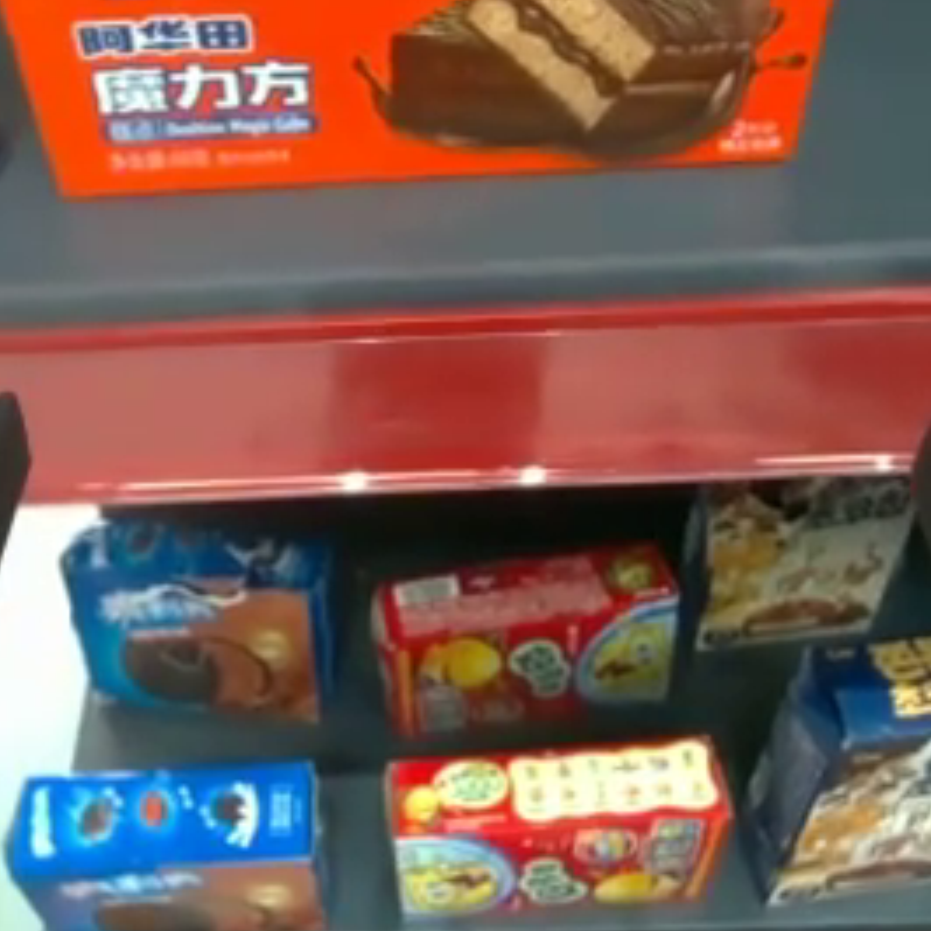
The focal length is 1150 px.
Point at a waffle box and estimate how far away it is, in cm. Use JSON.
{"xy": [390, 22], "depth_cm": 23.5}
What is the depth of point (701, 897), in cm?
54.3
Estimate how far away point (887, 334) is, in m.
0.24
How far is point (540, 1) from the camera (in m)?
0.23
